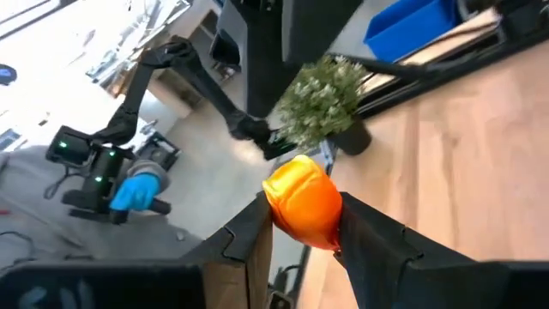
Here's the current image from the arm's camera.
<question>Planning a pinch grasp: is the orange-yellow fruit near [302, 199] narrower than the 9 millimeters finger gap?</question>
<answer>no</answer>
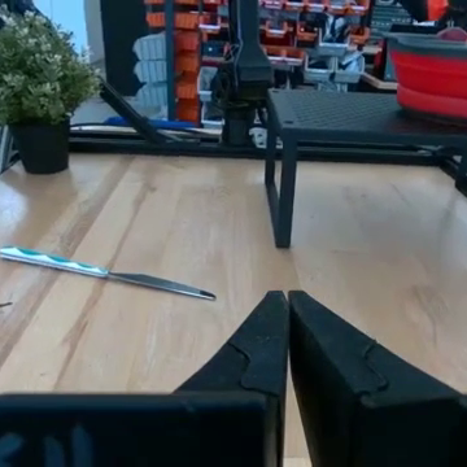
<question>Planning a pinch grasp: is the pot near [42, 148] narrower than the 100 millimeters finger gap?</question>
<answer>yes</answer>
